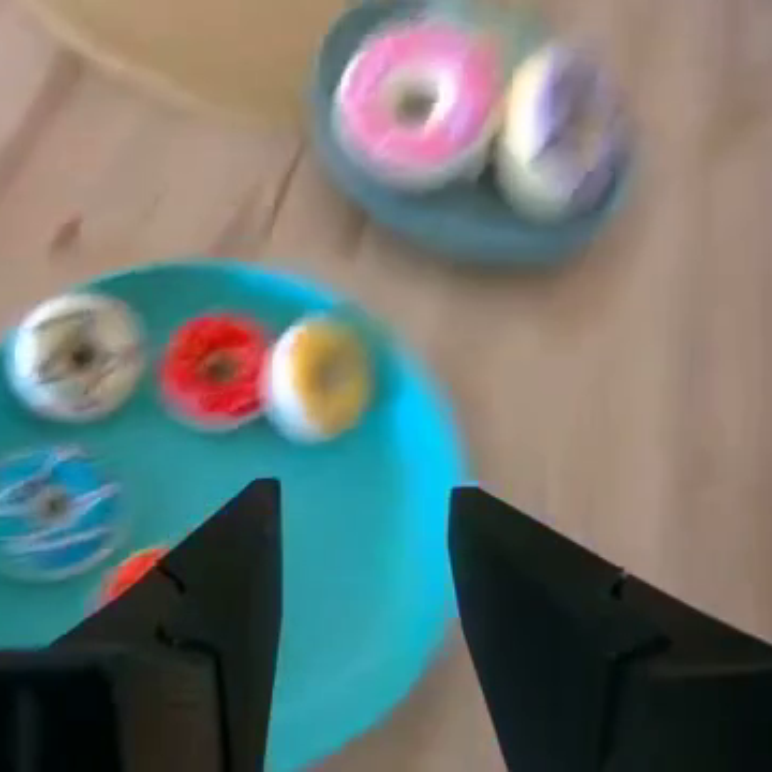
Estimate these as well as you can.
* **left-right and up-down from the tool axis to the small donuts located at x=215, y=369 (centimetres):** left: 5.4, then down: 4.0
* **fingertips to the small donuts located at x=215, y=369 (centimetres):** 20.5
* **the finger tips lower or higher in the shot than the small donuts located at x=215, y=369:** lower
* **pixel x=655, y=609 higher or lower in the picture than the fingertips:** lower
